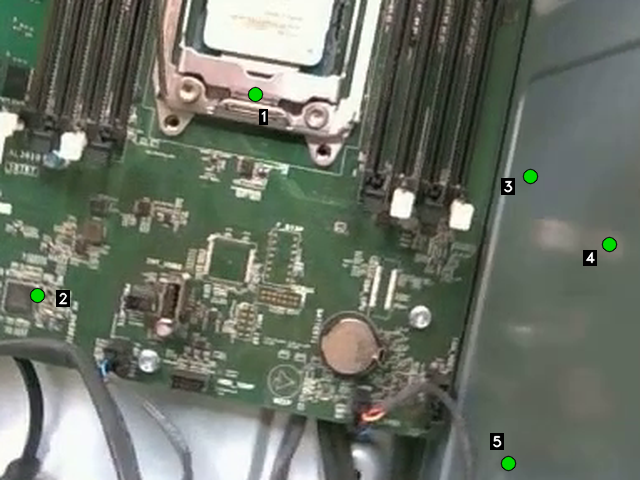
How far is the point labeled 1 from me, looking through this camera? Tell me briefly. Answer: Seen from the camera, the point labeled 1 lies at a depth of 23.0cm.
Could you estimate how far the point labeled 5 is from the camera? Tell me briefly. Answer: Measured from the camera, the point labeled 5 is 19.2cm away.
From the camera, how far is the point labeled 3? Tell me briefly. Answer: The estimated depth of the point labeled 3 from the camera is 21.3cm.
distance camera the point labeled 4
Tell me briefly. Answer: The point labeled 4 sits 15.4cm from the camera.
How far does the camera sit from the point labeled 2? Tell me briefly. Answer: The depth of the point labeled 2 is 24.4cm.
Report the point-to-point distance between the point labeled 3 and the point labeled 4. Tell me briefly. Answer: The distance from the point labeled 3 to the point labeled 4 is 6.3cm.
